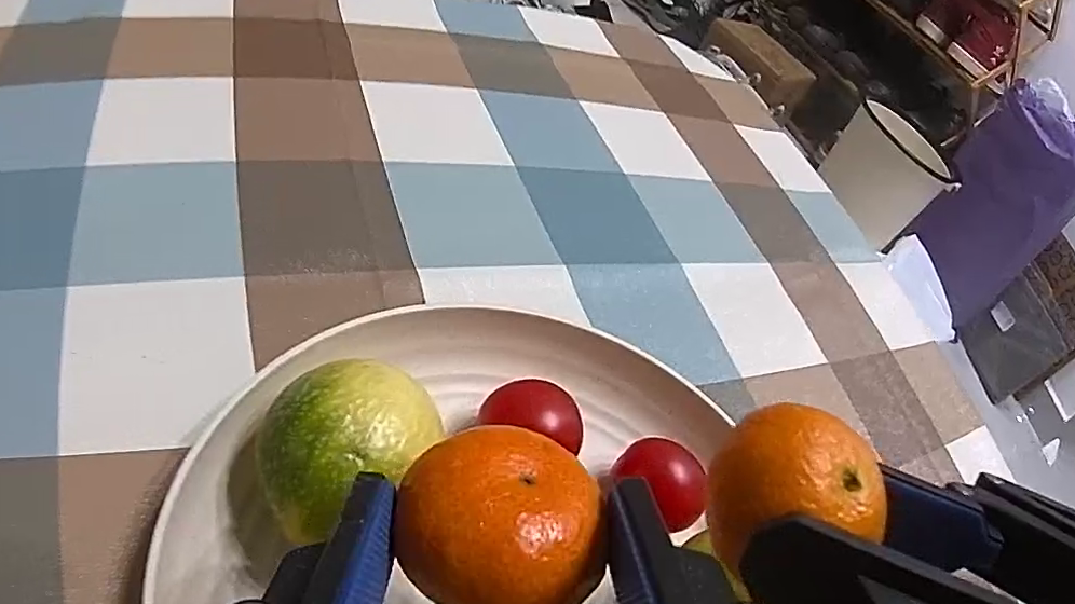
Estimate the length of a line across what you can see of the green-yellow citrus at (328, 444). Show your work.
Real span ≈ 4.7 cm
Edges: (262, 497), (413, 378)
Span in pixels = √((413 - 262)² + (497 - 378)²) = 192 px
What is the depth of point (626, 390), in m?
0.22
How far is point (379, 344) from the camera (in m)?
0.20
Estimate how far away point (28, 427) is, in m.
0.16
